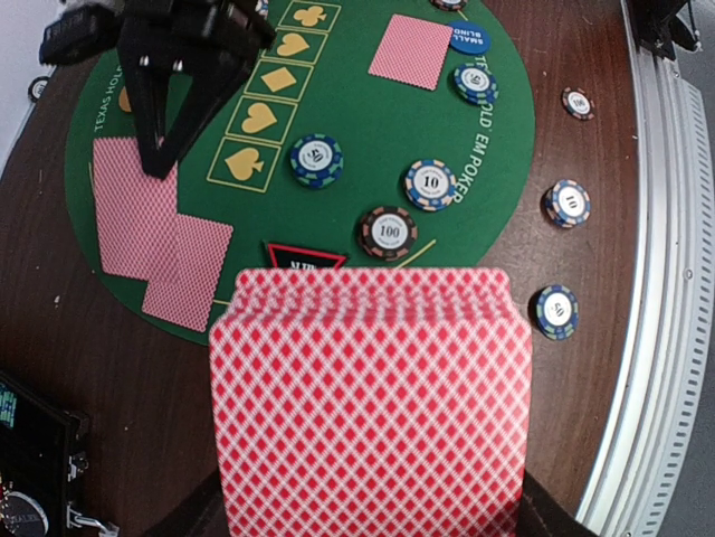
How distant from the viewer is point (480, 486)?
2.60 inches

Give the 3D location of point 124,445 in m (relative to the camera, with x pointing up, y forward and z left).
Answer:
(-0.147, 0.263, 0.215)

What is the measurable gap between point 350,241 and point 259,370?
22.7 centimetres

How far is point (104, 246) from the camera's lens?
203mm

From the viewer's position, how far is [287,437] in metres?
0.066

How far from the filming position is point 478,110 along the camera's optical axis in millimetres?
307

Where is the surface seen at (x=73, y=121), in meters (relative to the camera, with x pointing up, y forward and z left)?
(0.174, 0.300, 0.323)

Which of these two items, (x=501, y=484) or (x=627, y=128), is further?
(x=627, y=128)

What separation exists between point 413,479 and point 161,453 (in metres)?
0.291

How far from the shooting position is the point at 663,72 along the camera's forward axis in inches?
12.93

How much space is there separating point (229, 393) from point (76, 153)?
0.389 meters

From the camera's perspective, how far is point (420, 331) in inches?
2.63

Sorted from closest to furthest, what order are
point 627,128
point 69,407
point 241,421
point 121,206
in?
point 241,421, point 121,206, point 69,407, point 627,128

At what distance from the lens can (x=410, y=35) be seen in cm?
31.6

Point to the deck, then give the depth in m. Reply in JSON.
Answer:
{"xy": [369, 392], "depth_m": 0.066}

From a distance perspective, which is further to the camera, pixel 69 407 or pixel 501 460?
pixel 69 407

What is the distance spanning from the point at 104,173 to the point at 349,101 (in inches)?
8.24

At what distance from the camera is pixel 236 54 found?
0.492ft
